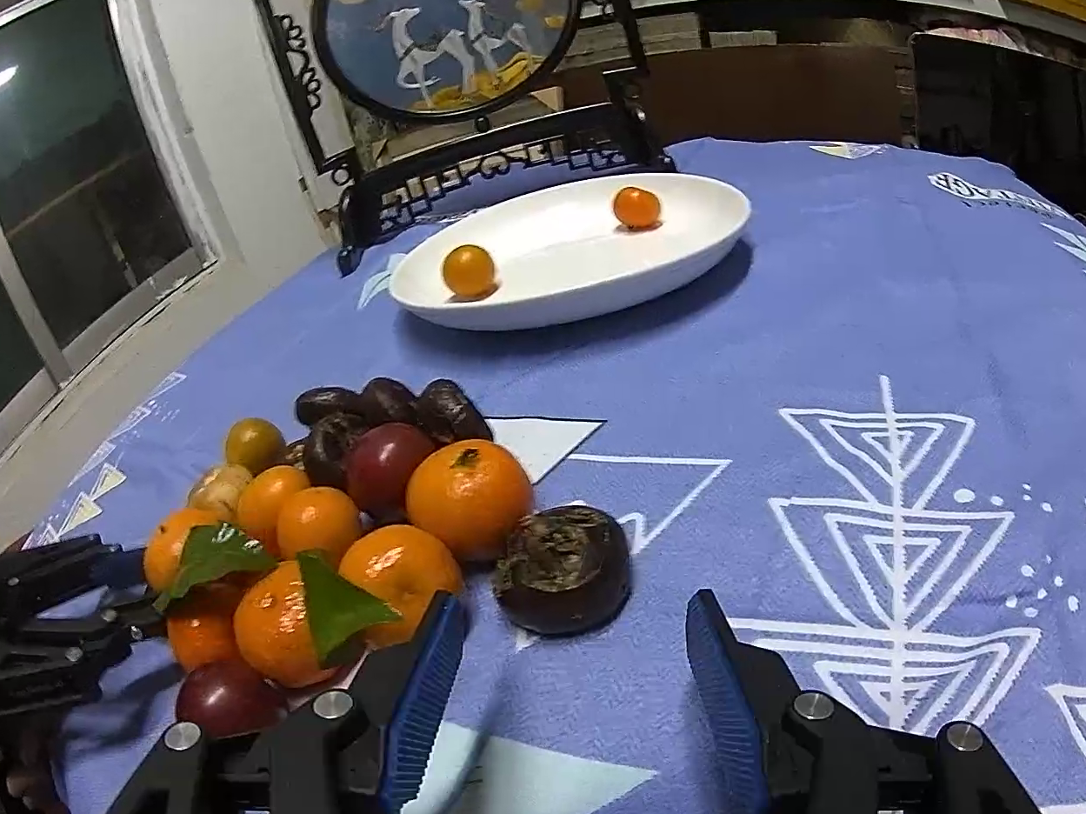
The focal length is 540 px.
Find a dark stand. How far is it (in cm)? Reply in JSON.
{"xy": [452, 41], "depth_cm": 44.5}
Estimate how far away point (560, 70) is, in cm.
110.2
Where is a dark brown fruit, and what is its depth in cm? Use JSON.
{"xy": [565, 571], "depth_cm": 15.2}
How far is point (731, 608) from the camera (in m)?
0.153
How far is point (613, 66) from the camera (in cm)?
105.4
